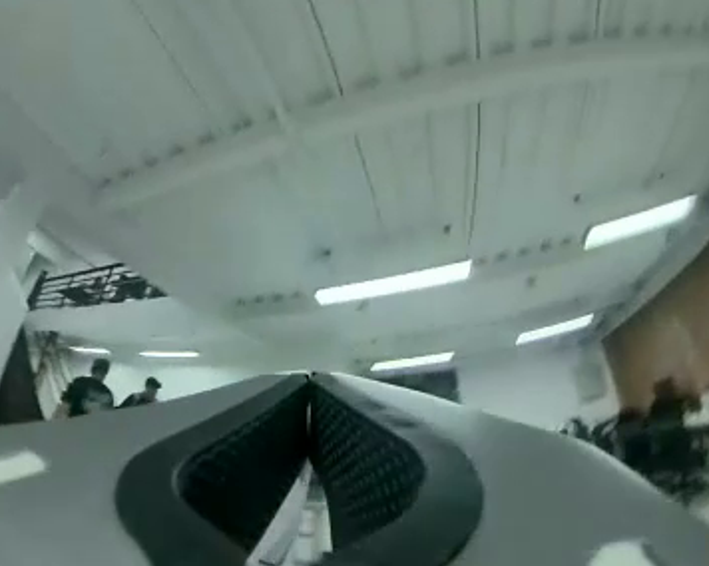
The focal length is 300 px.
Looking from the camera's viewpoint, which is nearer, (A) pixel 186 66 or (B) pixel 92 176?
(A) pixel 186 66

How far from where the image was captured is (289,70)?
3.843ft

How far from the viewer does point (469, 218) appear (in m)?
2.291

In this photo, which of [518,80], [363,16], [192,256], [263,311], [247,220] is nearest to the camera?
[363,16]

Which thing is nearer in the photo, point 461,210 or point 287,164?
point 287,164

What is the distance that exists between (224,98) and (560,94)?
188.1cm

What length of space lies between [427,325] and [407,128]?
3278 mm

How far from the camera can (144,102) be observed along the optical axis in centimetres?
116.6

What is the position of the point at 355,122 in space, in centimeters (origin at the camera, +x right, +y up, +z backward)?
(1.9, 74.0, -127.1)

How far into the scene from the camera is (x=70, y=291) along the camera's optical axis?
182.06 inches

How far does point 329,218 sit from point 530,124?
4.838ft

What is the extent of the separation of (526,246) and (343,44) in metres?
2.478

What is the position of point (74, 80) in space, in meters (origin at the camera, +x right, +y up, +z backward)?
(-1.467, 1.018, -0.942)

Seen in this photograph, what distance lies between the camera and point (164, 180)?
1.442 metres

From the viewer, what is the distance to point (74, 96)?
3.343ft

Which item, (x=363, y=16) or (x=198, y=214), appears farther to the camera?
(x=198, y=214)

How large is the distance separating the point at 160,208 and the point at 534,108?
8.472 ft

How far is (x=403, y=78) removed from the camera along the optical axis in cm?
126.1

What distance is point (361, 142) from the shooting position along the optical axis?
1.592 meters

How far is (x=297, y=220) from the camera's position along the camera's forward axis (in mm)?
2139

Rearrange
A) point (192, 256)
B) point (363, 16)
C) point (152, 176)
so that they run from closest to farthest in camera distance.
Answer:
point (363, 16) < point (152, 176) < point (192, 256)

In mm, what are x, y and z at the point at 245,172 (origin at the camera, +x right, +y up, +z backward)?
(-670, 678, -1693)

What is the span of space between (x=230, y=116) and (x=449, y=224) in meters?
1.775
